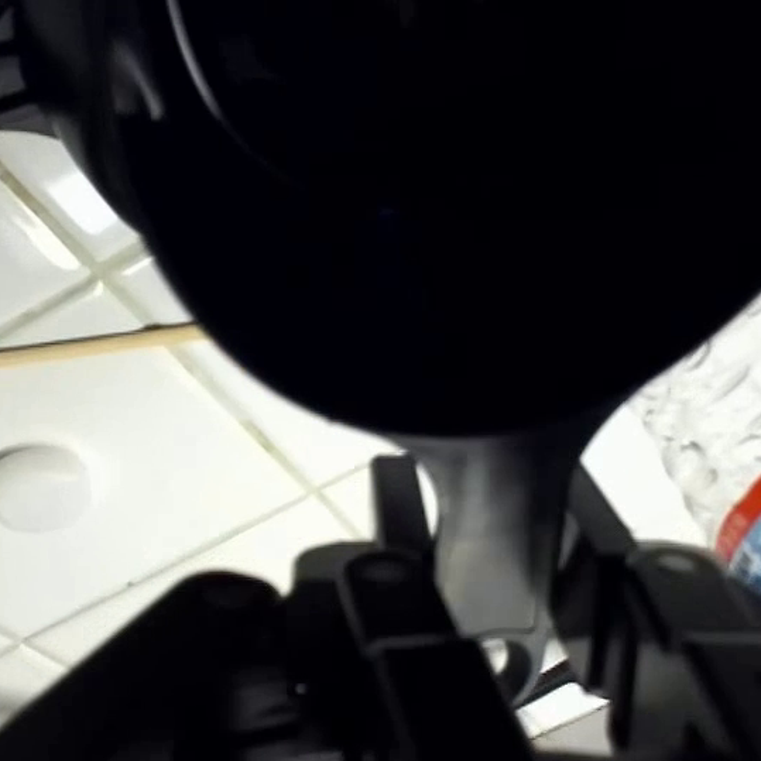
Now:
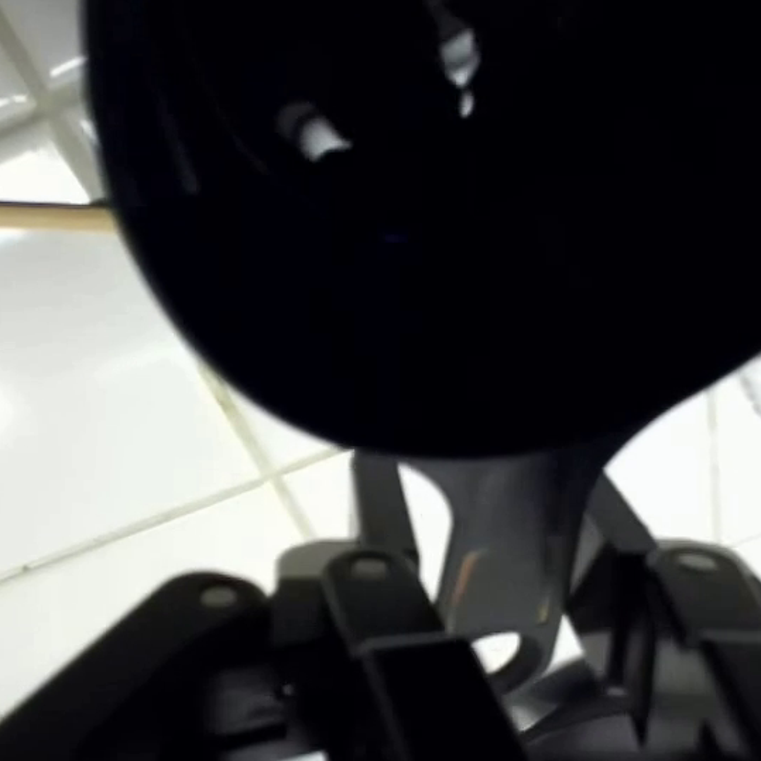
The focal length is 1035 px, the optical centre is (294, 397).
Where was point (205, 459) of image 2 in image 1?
[257, 488]
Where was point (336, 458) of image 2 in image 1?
[362, 471]
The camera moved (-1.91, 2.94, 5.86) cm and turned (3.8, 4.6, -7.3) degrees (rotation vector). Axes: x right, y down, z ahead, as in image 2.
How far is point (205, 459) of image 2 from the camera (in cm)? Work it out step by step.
Same point in image 1: (257, 488)
Lens distortion: small
With the camera's turn undone = (257, 488) rotated by (-3.8, -4.6, 7.3) degrees = (157, 547)
Disparity in y = 547 - 459 = 88 px
Pixels from centre = 547 - 397 = 150 px
Depth = (focal length × move down - pixels from centre × move ahead) / disparity = (1035 × 2.94 - 150 × 5.86) / 88 = (3042.9 - 879) / 88 = 2163.9 / 88 = 24.6 cm
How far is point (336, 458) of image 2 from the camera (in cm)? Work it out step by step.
Same point in image 1: (362, 471)
Lens distortion: small
With the camera's turn undone = (362, 471) rotated by (-3.8, -4.6, 7.3) degrees = (265, 543)
Disparity in y = 543 - 458 = 85 px
Pixels from centre = 543 - 397 = 146 px
Depth = (focal length × move down - pixels from centre × move ahead) / disparity = (1035 × 2.94 - 146 × 5.86) / 85 = (3042.9 - 855.56) / 85 = 2187.34 / 85 = 25.7 cm
